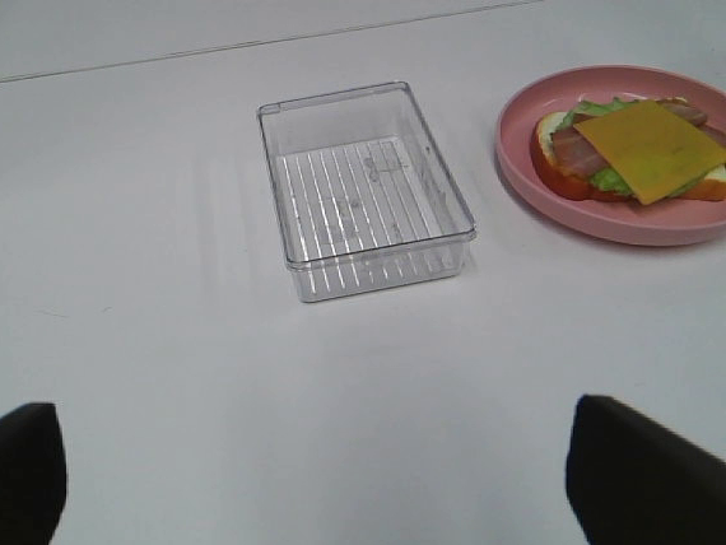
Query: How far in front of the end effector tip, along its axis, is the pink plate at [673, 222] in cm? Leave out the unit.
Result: 35.2
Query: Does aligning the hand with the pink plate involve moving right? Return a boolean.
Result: true
